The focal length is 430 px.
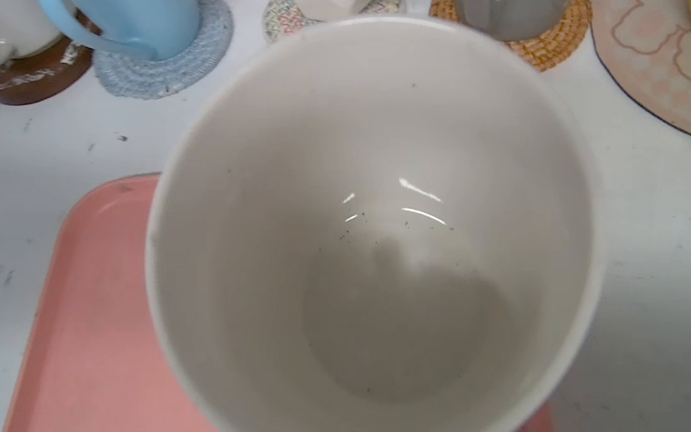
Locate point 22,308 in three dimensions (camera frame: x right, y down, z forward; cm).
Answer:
(-19.6, 5.4, 26.8)

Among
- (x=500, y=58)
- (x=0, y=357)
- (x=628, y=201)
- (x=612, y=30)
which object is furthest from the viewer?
(x=612, y=30)

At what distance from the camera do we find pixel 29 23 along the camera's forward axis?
32.7 centimetres

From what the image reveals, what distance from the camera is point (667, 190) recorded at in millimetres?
229

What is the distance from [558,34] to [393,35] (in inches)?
9.69

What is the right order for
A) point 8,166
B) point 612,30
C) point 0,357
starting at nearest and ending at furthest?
1. point 0,357
2. point 612,30
3. point 8,166

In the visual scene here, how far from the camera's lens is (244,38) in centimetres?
33.6

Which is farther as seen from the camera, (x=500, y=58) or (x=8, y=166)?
(x=8, y=166)

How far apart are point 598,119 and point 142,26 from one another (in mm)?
299

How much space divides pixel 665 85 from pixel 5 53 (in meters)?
0.447

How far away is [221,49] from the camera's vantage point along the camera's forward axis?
33.0cm

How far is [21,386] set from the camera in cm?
23.3

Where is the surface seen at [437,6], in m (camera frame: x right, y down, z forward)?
(0.067, -0.140, 0.310)

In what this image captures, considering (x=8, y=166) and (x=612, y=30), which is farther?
(x=8, y=166)

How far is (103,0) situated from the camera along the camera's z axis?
0.276 metres

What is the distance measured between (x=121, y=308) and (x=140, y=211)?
60 millimetres

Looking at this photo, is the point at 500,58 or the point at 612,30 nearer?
the point at 500,58

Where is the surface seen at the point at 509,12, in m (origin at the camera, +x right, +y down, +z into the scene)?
(0.102, -0.117, 0.265)

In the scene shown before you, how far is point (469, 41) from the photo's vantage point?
0.276ft

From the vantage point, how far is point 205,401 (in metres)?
0.070

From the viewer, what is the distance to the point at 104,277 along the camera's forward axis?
0.263 meters

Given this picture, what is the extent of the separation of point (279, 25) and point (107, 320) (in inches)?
8.75

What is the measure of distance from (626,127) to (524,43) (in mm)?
82
